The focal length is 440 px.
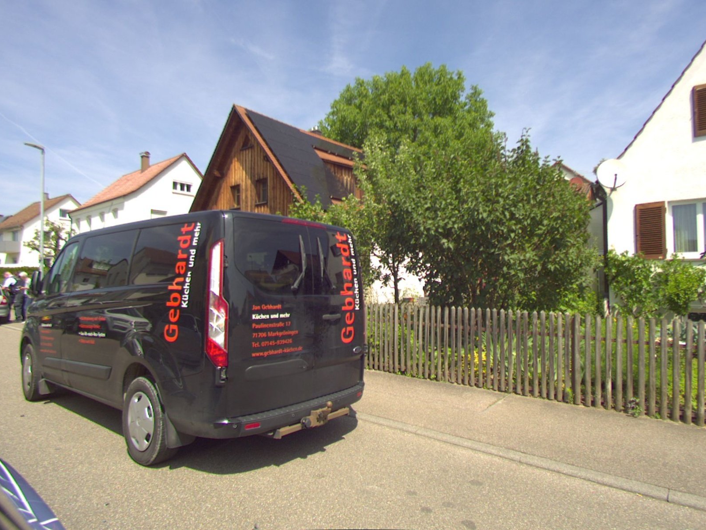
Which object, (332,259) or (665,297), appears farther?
(665,297)

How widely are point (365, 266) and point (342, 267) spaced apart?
0.51 meters

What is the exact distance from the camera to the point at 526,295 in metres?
7.83

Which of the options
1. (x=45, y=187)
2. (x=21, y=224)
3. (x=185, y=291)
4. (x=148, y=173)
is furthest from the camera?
(x=21, y=224)

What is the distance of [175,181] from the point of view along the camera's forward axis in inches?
1344

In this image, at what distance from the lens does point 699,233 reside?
1061 cm

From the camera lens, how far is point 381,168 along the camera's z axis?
8142 millimetres

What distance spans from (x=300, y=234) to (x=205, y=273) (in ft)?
2.76

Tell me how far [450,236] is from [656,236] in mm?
7557

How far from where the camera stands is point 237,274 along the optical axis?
3161 mm

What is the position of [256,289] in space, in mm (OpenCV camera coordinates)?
(-694, 175, 3198)

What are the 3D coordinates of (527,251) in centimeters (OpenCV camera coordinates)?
(247, -18, 617)

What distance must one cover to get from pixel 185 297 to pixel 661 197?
11919 millimetres

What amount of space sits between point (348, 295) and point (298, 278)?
67 cm

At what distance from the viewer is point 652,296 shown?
1086cm

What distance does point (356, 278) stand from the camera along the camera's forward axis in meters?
4.12

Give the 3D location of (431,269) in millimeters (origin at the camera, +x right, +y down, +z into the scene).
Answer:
(1225, 66, 6852)

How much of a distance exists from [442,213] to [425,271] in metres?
1.21

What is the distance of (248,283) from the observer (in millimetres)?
3173

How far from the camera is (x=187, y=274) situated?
3.17 m

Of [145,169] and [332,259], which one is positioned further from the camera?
[145,169]

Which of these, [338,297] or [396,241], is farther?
[396,241]

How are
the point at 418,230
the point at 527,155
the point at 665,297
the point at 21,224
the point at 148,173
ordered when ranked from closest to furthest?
the point at 527,155, the point at 418,230, the point at 665,297, the point at 148,173, the point at 21,224
